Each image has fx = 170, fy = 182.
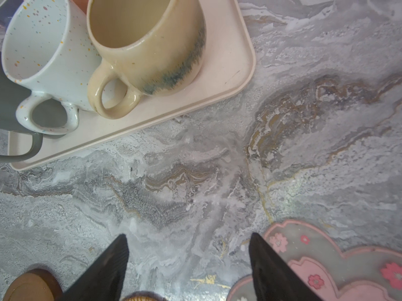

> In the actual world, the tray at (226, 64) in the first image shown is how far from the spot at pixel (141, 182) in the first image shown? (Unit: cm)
roughly 16.3cm
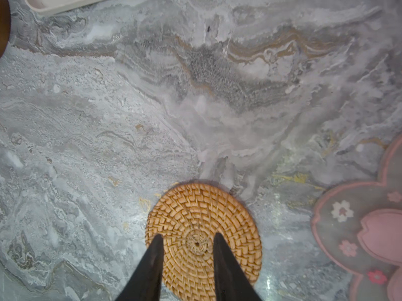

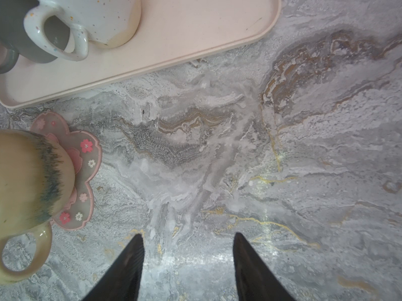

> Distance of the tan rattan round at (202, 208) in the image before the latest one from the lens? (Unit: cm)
roughly 15.6cm
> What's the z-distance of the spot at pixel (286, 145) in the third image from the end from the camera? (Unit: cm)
roughly 17.2cm
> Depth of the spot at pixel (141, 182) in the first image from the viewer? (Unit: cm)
roughly 20.2cm
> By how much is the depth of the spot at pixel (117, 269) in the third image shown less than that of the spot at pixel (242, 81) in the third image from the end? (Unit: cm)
12.0cm
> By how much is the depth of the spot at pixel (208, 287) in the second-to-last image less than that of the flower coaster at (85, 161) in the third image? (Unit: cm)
5.1cm
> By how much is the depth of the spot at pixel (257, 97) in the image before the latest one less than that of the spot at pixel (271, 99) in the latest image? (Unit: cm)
4.5cm
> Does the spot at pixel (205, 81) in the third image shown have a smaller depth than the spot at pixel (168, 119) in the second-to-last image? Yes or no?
no
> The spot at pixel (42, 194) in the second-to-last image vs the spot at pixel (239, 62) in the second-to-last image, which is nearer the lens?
the spot at pixel (239, 62) in the second-to-last image
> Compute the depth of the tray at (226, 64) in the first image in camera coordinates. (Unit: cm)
roughly 19.4cm
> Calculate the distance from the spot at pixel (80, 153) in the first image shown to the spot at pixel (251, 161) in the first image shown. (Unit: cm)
roughly 22.8cm
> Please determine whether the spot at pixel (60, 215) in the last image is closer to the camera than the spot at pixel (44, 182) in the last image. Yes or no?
no
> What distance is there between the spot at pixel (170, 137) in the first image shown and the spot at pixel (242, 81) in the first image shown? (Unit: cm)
roughly 9.9cm
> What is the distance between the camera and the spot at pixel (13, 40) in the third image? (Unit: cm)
roughly 16.0cm
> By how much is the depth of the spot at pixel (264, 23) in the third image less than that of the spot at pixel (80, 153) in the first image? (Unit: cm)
4.2cm
